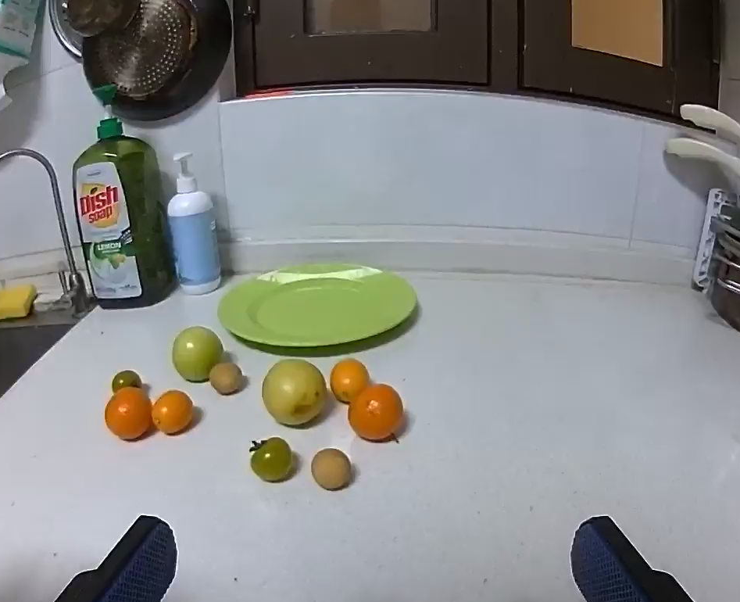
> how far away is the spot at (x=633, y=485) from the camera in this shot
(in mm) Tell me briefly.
287 mm from the camera.
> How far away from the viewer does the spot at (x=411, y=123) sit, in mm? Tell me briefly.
It's roughly 607 mm from the lens.
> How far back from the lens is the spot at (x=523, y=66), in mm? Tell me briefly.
About 624 mm from the camera.
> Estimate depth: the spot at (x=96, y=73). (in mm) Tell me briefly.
Its depth is about 538 mm.
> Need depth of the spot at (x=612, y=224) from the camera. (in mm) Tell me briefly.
It's about 644 mm away.
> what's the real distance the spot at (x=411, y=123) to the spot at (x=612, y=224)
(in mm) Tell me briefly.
I'd say 323 mm.
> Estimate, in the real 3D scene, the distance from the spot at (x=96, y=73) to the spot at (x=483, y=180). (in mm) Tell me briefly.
Close to 556 mm.
